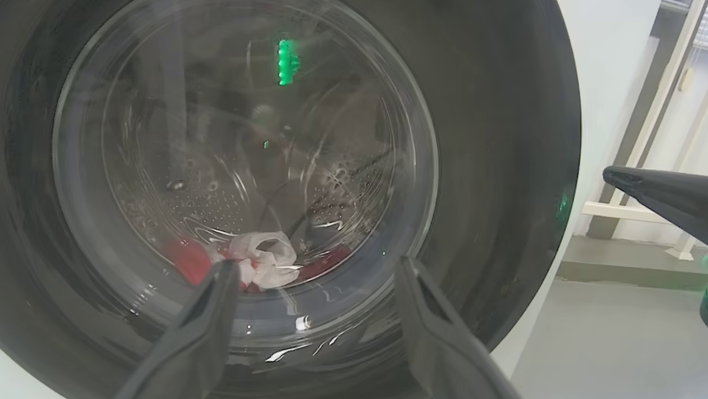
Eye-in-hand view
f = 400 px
The clothes located at [262, 255] lies at roughly 43.8 centimetres from the camera.
Pixel [64, 391] appears at a camera distance of 30.1 centimetres.
From the viewpoint of this photo, pixel [484, 133] is 29.5 centimetres away.
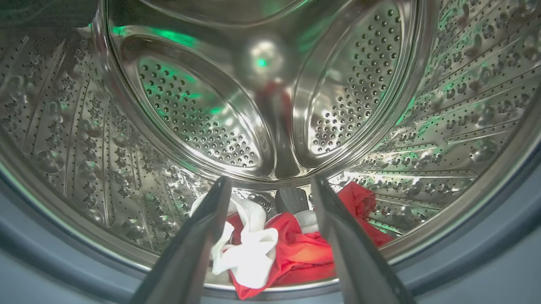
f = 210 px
Pixel [63, 289] lies at roughly 14.7 centimetres from the camera.
Pixel [55, 256] appears at a camera distance of 15.6 centimetres.
From the viewpoint of this photo, pixel [73, 279] is 15.7 centimetres away.
